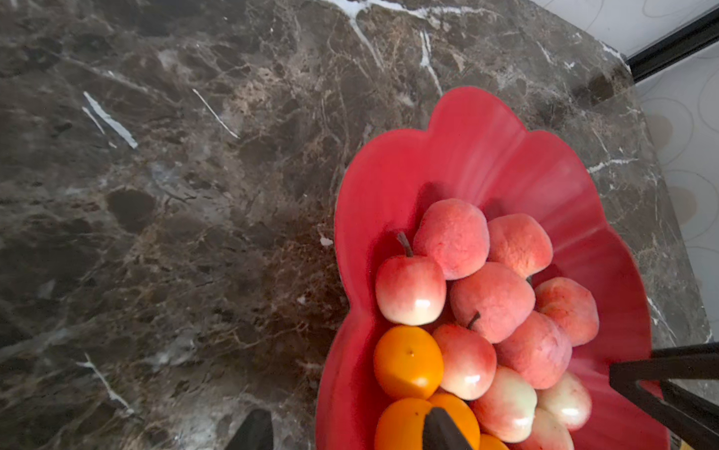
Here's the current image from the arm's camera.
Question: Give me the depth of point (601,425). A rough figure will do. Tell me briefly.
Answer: Looks like 21 cm.

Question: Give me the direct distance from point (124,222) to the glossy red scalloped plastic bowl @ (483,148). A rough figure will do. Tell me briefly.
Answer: roughly 19 cm

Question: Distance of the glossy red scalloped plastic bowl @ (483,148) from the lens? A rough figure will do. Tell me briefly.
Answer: Roughly 20 cm from the viewpoint.

